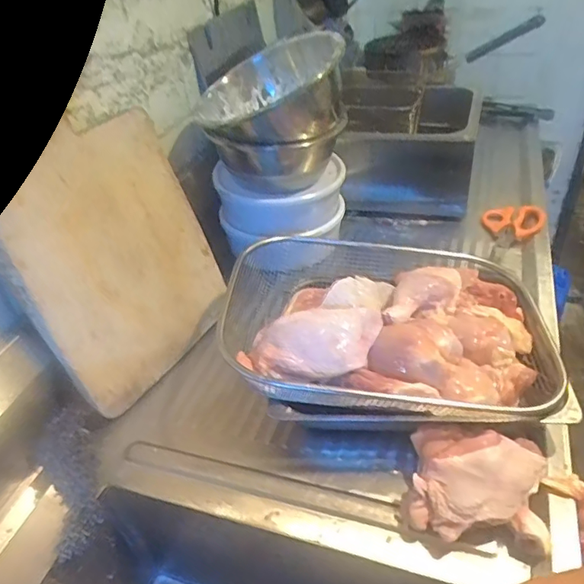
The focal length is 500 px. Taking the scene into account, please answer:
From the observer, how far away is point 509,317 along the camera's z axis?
0.612 meters

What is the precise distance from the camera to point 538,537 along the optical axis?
0.440 metres

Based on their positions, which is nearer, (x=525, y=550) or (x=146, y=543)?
(x=525, y=550)

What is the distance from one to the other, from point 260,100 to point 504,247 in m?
0.471

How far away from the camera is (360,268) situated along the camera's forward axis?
28.46 inches

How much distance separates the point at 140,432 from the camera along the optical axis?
60.1cm

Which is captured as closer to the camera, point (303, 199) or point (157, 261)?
point (157, 261)

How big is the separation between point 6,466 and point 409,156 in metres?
0.784

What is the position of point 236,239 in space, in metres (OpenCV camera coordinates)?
(-0.092, -0.088, 0.829)

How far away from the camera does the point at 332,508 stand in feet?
1.653

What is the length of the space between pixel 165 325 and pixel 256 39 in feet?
2.154

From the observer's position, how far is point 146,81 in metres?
0.726

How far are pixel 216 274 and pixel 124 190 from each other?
185mm

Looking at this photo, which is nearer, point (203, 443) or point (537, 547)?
point (537, 547)

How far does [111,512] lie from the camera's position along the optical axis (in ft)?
1.901

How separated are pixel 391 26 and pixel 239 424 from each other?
4.340ft

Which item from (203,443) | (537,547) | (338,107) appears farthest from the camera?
(338,107)

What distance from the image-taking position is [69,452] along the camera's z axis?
1.718 feet

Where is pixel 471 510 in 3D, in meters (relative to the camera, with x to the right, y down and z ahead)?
(0.160, 0.195, 0.444)

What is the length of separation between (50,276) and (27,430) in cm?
17.9

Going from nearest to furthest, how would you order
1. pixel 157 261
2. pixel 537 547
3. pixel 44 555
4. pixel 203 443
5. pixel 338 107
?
1. pixel 537 547
2. pixel 44 555
3. pixel 203 443
4. pixel 157 261
5. pixel 338 107

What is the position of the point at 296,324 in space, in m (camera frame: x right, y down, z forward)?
(0.004, 0.034, 0.527)

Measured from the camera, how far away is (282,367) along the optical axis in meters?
0.514
